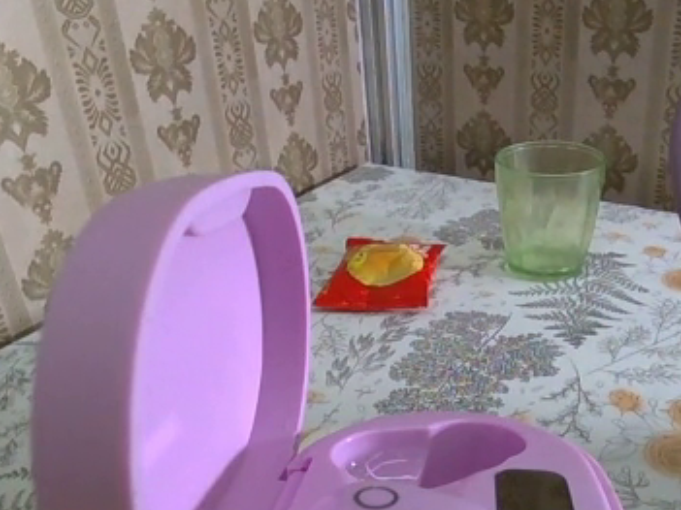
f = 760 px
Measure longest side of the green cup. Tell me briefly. around 11.2 centimetres
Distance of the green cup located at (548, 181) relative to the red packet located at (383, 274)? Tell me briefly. Straight line: 14.1 centimetres.
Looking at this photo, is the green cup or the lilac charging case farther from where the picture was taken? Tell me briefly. The green cup is the more distant one.
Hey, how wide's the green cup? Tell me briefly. Maybe 7.2 centimetres.
